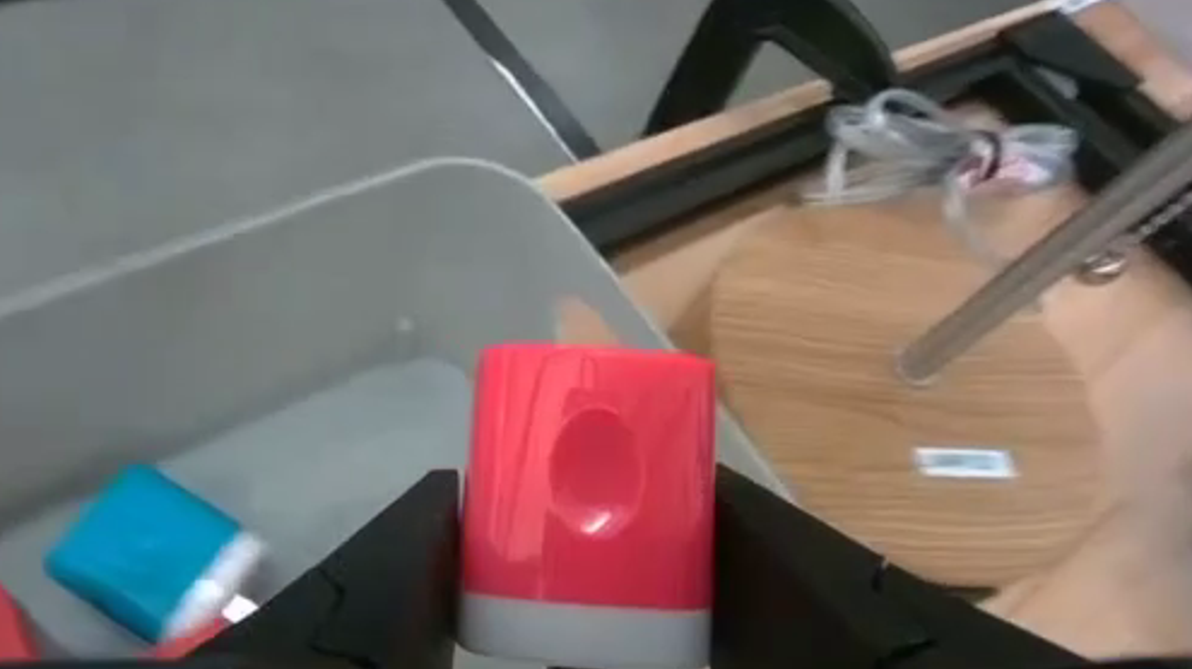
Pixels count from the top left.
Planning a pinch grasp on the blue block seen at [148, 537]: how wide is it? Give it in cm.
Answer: 3.0 cm
